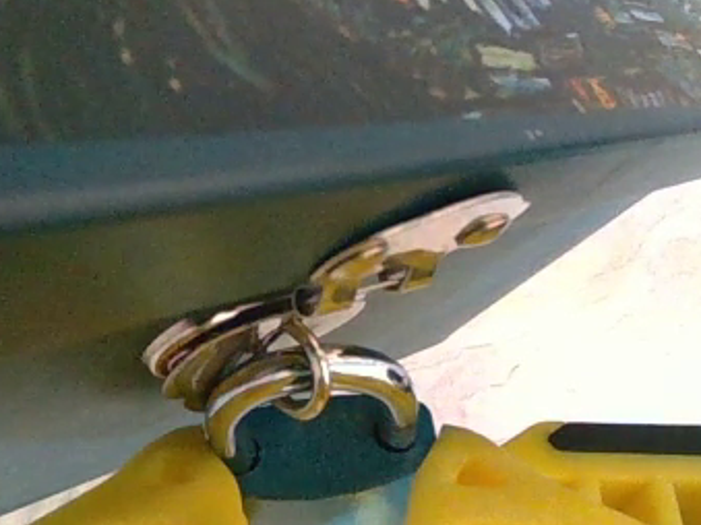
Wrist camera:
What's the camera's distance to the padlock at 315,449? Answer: 3.4 inches.
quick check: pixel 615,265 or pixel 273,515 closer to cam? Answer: Pixel 273,515.
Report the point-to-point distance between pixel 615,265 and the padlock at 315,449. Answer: 12.6 inches.
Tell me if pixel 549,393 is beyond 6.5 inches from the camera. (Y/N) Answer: Y.
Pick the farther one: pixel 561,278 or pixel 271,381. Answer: Pixel 561,278.
